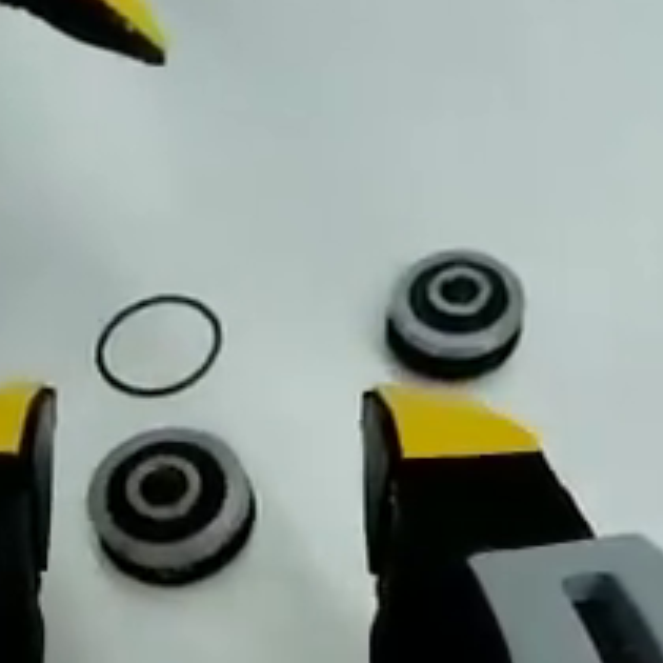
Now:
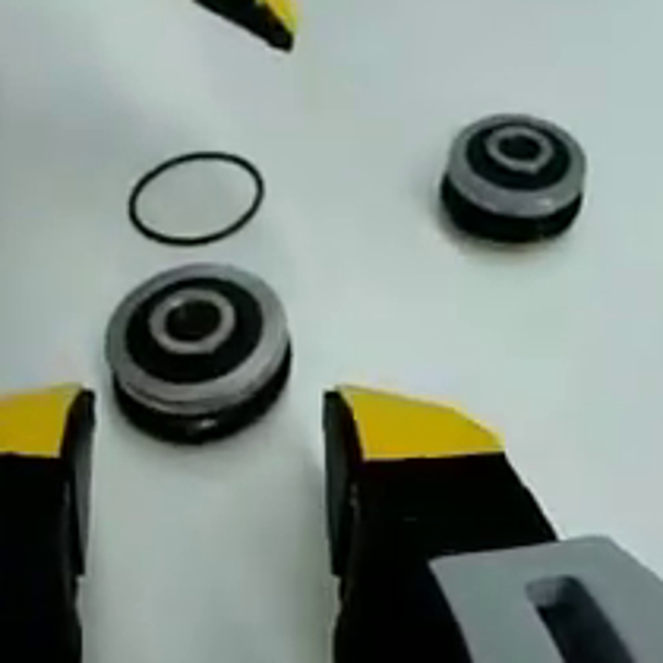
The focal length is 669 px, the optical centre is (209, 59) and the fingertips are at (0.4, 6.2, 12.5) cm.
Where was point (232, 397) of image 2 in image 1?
[204, 550]
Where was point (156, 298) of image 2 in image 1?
[129, 463]
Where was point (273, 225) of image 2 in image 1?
[230, 363]
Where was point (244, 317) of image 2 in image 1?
[209, 481]
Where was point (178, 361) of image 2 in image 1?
[153, 523]
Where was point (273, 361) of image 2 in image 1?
[239, 512]
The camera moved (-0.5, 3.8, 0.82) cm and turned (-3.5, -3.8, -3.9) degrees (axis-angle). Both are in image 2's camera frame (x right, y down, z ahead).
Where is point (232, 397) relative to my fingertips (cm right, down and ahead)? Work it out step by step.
Same point in image 1: (204, 550)
Lens distortion: too large to triangulate
Depth ≈ 12.7 cm
Right of the camera ≈ 0.5 cm
Down from the camera ≈ 7.0 cm
Offset = (right, down, depth) - fingertips = (0.5, 7.0, 12.7) - (0.4, 6.2, 12.5) = (0.1, 0.8, 0.2) cm
Between the fingers? yes
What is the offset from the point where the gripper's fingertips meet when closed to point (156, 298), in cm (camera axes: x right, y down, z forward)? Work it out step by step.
Same point in image 1: (129, 463)
Lens distortion: too large to triangulate
Depth ≈ 14.9 cm
Right of the camera ≈ -1.2 cm
Down from the camera ≈ 5.6 cm
Offset = (right, down, depth) - fingertips = (-1.2, 5.6, 14.9) - (0.4, 6.2, 12.5) = (-1.6, -0.6, 2.4) cm
Between the fingers? no
